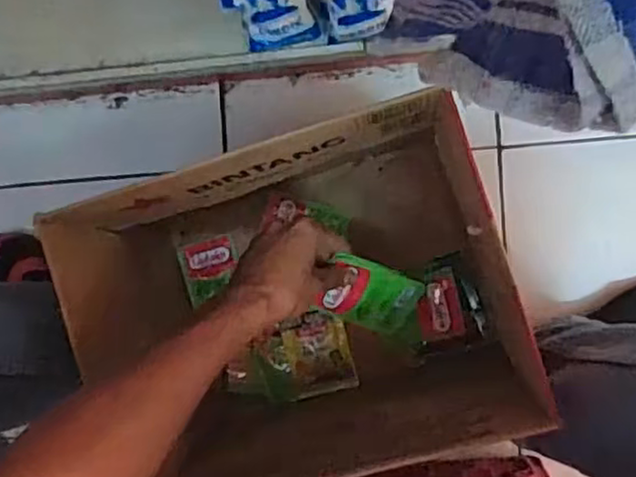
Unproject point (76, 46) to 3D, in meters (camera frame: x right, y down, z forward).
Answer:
(-0.263, -0.209, 0.726)

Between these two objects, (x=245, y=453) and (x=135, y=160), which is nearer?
(x=245, y=453)

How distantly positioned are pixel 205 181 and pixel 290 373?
29.3 cm

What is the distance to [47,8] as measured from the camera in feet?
2.394

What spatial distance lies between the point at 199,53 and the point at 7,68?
0.214 meters

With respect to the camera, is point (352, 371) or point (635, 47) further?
point (352, 371)

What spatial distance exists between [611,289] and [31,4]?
69.8 cm

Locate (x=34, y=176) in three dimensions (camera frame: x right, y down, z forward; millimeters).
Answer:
(-348, -76, 818)

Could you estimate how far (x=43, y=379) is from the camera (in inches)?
19.08

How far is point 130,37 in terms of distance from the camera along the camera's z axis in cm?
71.9

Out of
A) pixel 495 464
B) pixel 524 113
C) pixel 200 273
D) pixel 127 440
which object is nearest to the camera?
pixel 524 113

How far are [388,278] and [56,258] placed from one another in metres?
0.283

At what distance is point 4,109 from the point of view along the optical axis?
794 mm

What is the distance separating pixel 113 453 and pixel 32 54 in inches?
21.47

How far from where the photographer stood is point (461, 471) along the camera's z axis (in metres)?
0.708

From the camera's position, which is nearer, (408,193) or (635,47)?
(635,47)

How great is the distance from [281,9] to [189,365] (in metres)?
0.381

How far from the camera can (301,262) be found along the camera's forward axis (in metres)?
0.526

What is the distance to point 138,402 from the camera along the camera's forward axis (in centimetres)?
36.3

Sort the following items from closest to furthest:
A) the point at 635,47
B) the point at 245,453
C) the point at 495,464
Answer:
the point at 635,47 < the point at 245,453 < the point at 495,464

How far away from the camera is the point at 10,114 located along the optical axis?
79.5 cm

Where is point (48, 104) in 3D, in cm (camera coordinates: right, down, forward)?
(-31.8, -15.9, 78.6)

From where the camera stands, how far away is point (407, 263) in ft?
2.443
